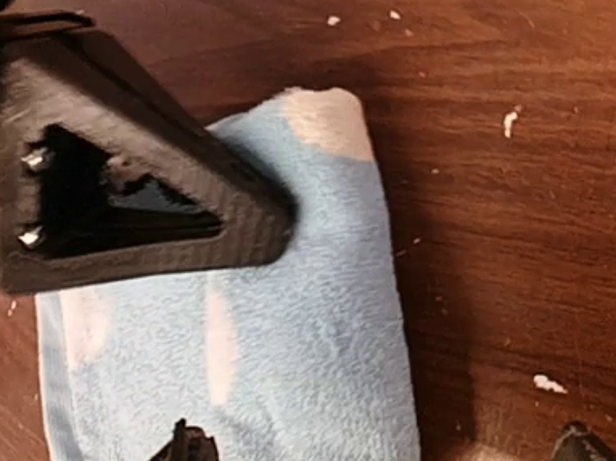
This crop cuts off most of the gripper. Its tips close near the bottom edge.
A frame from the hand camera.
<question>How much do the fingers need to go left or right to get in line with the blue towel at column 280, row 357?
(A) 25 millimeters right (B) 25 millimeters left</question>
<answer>B</answer>
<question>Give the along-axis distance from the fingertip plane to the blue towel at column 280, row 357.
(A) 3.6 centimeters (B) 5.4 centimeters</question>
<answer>A</answer>
